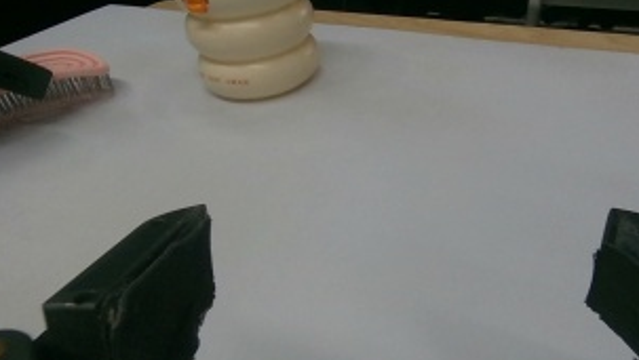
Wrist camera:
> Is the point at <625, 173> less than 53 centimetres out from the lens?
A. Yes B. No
A
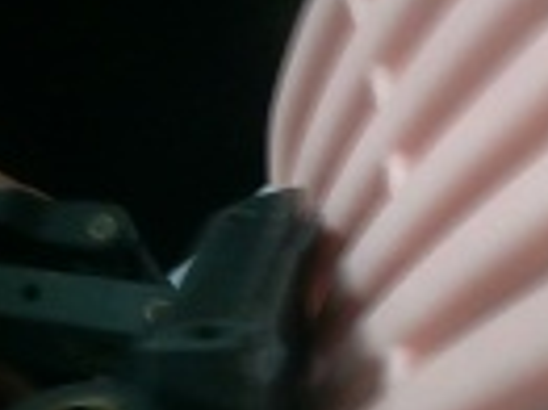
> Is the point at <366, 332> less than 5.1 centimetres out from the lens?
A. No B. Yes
A
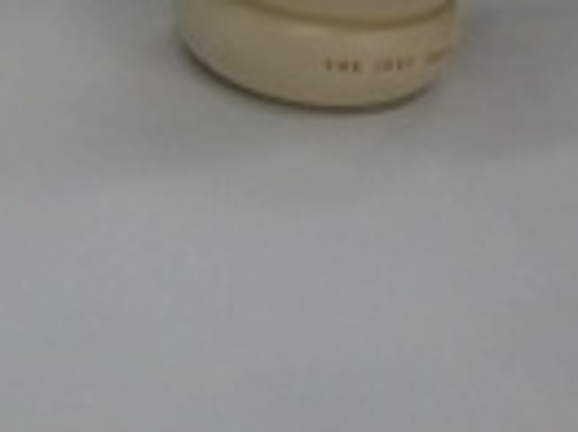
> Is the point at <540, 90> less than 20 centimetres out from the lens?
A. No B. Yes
A
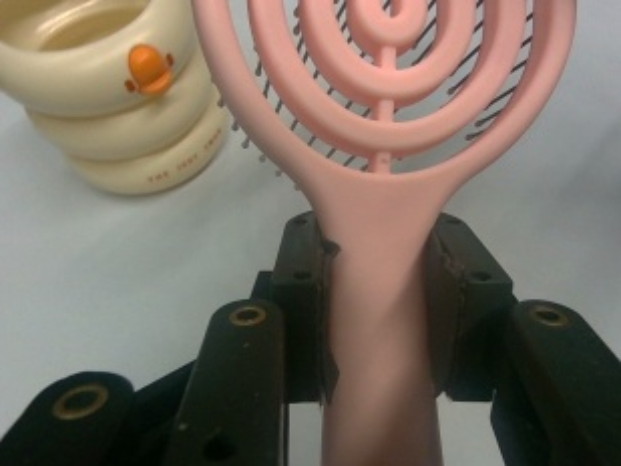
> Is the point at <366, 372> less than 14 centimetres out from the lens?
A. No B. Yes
B
